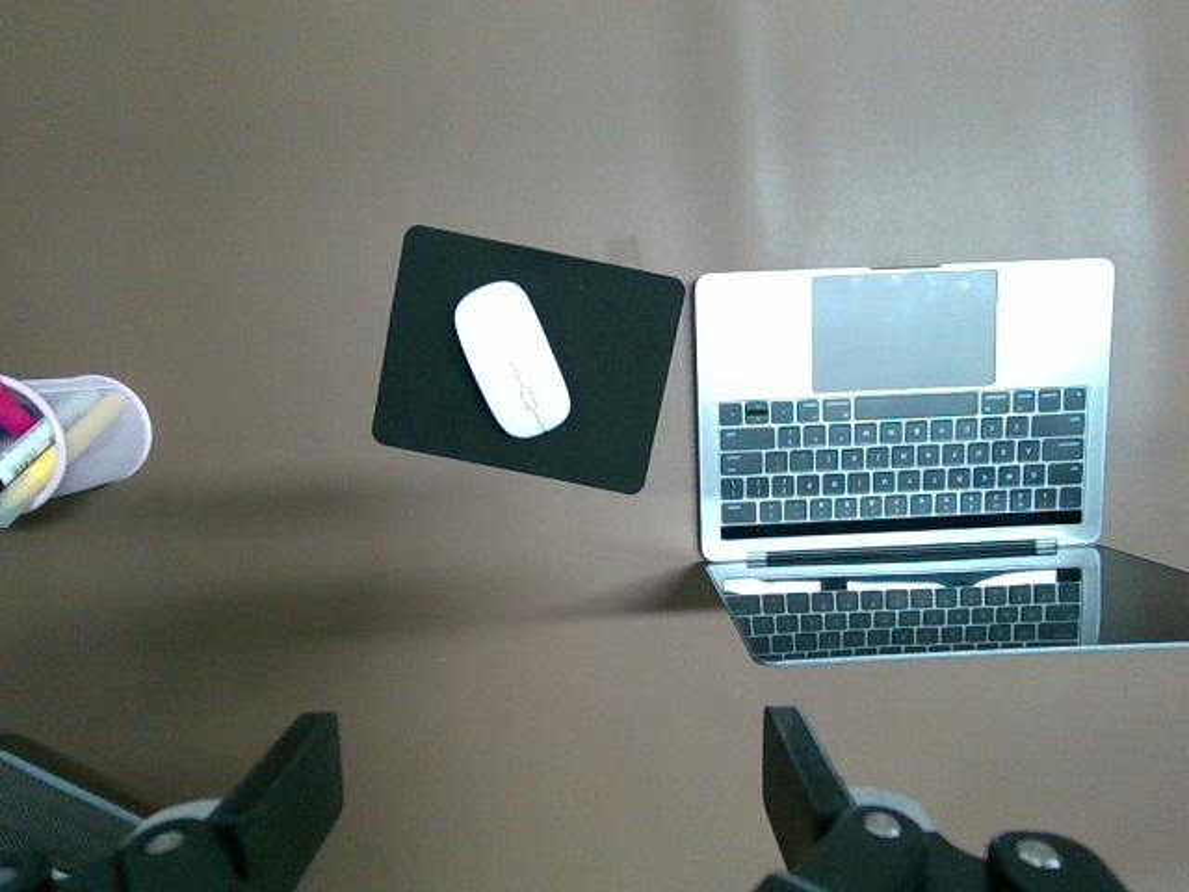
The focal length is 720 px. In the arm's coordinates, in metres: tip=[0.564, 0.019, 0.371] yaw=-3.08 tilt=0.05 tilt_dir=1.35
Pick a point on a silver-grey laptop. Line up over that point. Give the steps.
Silver-grey laptop: at (905, 400)
Going straight down, the gripper lands at: (594, 466)
Gap right in the picture ≈ 0.229 m
Gap up in the picture ≈ 0.045 m
Picture right, in the arm's axes = (cos(yaw), sin(yaw)) = (cos(-3.08), sin(-3.08)) = (-0.998, -0.062)
Picture up, in the arm's axes = (-sin(yaw), cos(yaw)) = (0.062, -0.998)
Move = gap right × picture right + gap up × picture up = 0.229 × (-0.998, -0.062) + 0.045 × (0.062, -0.998) = (-0.226, -0.059) m
Target = tip + move = (0.564, 0.019) + (-0.226, -0.059) = (0.338, -0.040) m
Length of the move = √((-0.226)² + (-0.059)²) = 0.234 m
Lined up before the move (within 0.02 m)? 0.234 ≥ 0.02, so no
